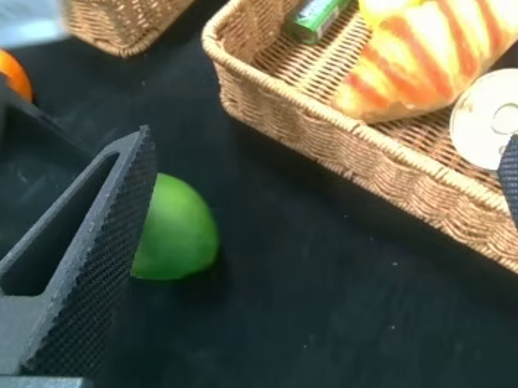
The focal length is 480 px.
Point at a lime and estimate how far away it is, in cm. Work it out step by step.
Position in the image: (174, 229)
Edge pixels: (169, 280), (194, 189)
Apparent size = √((194 − 169)² + (280 − 189)²) = 94 px
True size ≈ 5.7 cm
Distance from the camera = focal length × true size ÷ apparent size = 480 × 5.7 ÷ 94 = 29.1 cm
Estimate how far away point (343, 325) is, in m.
0.295
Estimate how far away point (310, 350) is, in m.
0.289
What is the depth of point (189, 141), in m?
0.365
